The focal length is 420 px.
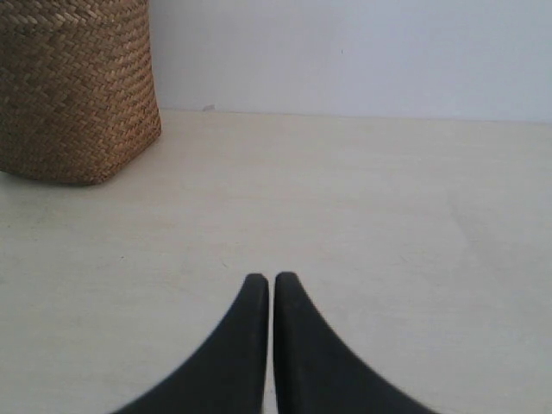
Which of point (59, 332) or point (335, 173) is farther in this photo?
point (335, 173)

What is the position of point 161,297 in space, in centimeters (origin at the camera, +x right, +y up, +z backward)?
(-9.6, -9.3, -36.4)

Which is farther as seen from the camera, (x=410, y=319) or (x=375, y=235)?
(x=375, y=235)

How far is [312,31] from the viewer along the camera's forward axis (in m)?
0.617

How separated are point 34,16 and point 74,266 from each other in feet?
0.786

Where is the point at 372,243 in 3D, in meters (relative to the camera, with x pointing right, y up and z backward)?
(0.095, -0.054, -0.416)

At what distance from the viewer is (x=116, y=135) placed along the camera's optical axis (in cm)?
50.8

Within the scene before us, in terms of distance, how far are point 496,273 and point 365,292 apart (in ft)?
0.393

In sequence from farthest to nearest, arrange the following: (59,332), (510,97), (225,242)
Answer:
(510,97)
(225,242)
(59,332)

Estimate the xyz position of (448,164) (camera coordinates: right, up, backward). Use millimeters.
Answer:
(221, 31, -544)

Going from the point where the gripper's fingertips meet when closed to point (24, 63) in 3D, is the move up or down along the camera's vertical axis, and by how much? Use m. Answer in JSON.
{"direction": "up", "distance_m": 0.157}

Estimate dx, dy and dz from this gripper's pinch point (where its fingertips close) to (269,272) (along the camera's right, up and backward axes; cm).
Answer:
(-0.4, -4.4, -26.6)

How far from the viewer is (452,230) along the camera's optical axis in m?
0.431

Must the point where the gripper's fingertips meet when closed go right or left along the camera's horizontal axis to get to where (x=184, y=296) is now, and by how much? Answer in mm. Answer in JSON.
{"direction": "left", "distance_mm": 77}

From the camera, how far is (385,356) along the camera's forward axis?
31.0 centimetres

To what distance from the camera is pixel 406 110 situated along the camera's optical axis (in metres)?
0.659

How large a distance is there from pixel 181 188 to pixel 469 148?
1.262 ft

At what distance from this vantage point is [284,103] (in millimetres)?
683

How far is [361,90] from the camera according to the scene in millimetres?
652

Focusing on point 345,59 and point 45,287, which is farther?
point 345,59

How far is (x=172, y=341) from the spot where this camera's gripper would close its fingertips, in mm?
236

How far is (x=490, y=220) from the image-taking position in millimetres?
443

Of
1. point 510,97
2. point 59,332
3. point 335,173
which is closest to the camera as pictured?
point 59,332

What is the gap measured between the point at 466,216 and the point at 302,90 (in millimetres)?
326

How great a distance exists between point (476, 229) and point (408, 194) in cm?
8.4

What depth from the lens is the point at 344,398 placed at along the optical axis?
0.063 m

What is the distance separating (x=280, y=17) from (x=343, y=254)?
0.377 meters
